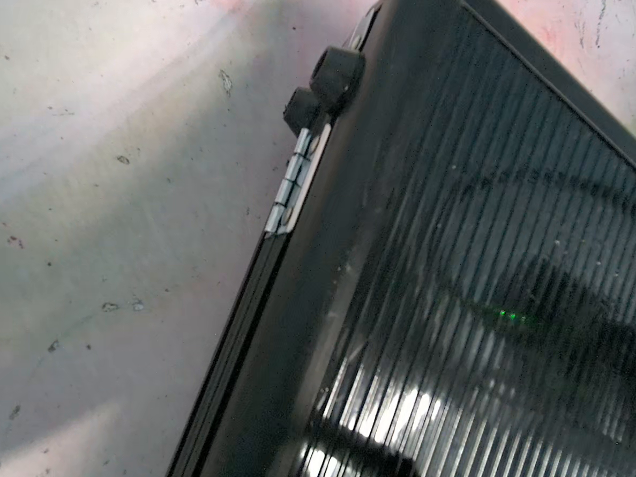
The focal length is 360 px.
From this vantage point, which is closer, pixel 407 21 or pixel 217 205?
pixel 407 21

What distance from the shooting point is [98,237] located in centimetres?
11.6

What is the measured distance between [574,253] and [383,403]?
79 mm

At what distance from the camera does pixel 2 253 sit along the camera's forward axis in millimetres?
106

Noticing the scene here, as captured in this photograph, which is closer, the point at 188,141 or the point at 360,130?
the point at 360,130

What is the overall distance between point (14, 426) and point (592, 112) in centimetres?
20.3

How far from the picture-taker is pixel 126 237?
0.120m

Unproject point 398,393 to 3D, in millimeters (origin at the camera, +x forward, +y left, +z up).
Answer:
(83, -19, -34)

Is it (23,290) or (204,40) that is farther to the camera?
(204,40)

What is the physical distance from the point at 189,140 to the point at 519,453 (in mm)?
140

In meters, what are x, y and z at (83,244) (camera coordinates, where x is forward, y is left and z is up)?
(0.115, 0.078, -0.002)

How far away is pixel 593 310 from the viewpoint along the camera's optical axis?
119mm

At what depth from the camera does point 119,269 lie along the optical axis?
0.119 meters

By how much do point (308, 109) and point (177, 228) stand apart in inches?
2.35

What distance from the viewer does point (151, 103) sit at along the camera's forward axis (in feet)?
0.408

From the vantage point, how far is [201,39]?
0.431 ft

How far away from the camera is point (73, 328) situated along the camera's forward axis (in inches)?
4.43

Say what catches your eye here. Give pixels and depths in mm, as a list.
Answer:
- ribbed lid (541, 301): 109 mm
